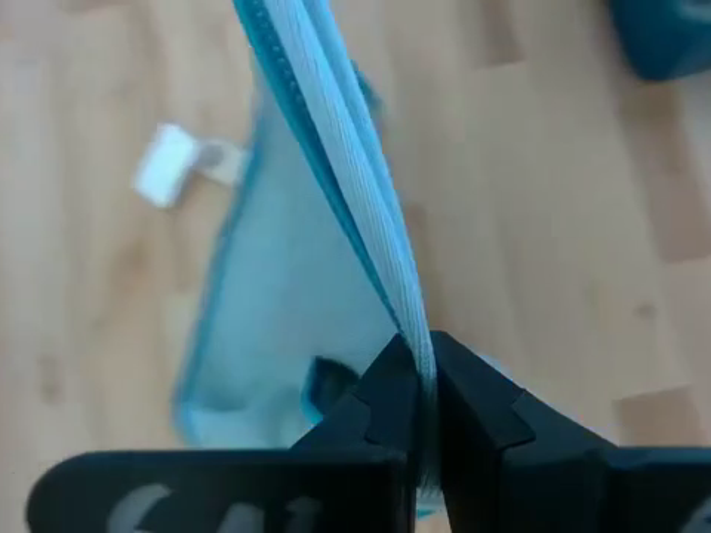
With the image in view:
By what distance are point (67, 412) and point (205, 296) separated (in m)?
0.11

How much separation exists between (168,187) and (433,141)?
0.17 meters

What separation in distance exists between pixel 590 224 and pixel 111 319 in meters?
0.31

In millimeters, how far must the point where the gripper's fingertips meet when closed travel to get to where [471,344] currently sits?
195

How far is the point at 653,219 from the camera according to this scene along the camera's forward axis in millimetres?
292

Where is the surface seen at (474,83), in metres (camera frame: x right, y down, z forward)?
(0.078, -0.119, 0.310)

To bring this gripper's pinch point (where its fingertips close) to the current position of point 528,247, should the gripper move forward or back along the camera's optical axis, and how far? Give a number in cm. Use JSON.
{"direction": "forward", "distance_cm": 18.7}

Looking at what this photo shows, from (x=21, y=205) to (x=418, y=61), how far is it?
0.916ft

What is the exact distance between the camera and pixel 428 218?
0.30 metres

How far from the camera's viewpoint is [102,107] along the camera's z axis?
327 mm

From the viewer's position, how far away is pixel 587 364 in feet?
0.94

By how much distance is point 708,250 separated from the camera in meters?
0.29

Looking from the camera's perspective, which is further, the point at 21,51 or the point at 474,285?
the point at 21,51

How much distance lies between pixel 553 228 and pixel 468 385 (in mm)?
247

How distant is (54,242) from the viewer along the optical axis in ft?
1.05

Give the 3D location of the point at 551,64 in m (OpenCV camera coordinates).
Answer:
(0.128, -0.132, 0.307)

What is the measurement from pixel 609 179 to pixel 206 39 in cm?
28.0

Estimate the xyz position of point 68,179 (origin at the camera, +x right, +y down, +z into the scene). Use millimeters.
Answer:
(-190, -57, 324)

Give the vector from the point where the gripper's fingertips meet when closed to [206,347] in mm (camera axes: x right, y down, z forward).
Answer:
(-107, 30, 193)

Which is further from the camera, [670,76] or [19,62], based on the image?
[19,62]

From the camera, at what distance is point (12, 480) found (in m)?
0.31

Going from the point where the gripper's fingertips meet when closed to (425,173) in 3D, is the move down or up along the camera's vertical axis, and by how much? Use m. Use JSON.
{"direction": "up", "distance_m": 0.079}

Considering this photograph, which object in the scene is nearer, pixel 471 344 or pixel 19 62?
pixel 471 344

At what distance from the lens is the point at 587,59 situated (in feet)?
1.00

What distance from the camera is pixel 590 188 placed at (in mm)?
297
